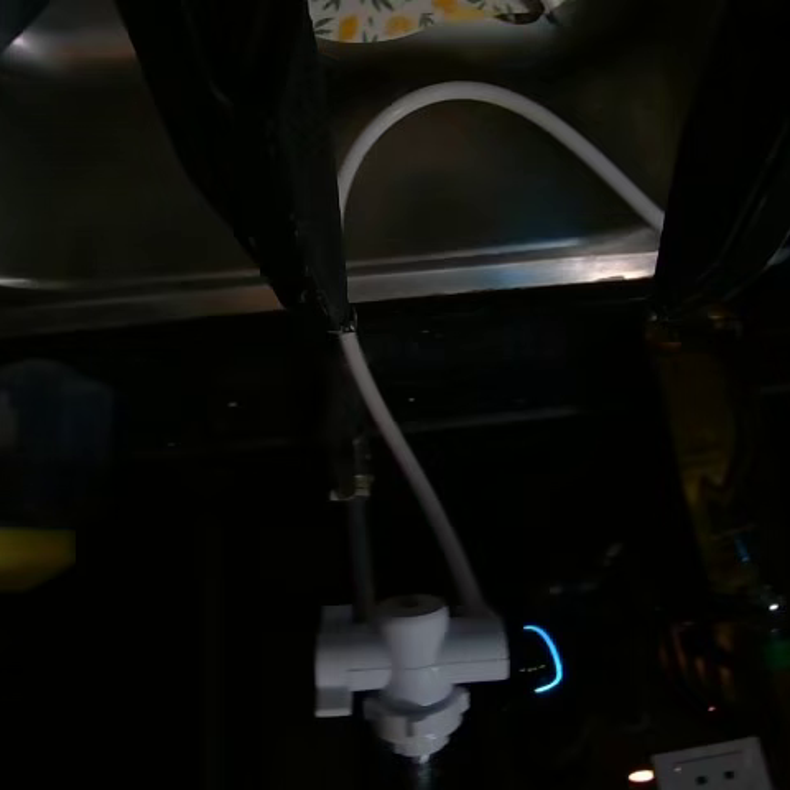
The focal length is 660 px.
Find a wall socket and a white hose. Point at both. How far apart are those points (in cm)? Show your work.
Wall socket: at (720, 766), depth ≈ 47.2 cm
White hose: at (450, 91), depth ≈ 43.4 cm
Difference across the image ≈ 51.2 cm
Depth difference = 47.2 - 43.4 = 3.8 cm
Distance = √(difference across the image² + depth difference²) = √(51.2² + 3.8²) = 51.3 cm
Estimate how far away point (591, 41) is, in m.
0.461
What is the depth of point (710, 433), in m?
0.485
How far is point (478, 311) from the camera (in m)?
0.478
